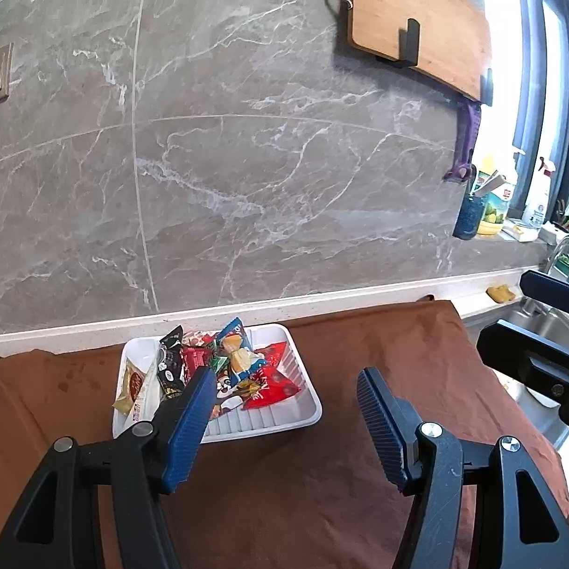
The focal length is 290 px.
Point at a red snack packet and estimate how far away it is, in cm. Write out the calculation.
Pixel: (275, 388)
Edge pixels: (258, 369), (273, 403)
Apparent span = √((273 − 258)² + (403 − 369)²) = 37 px
True span ≈ 5.0 cm
Depth = focal length × true span ÷ apparent span = 290 × 5.0 ÷ 37 = 39.2 cm
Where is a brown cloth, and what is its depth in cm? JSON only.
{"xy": [296, 517], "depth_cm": 26.0}
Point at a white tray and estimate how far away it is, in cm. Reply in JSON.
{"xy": [301, 409], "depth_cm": 38.3}
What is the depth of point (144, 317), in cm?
42.7
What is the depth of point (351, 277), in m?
0.524
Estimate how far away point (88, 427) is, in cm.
30.4
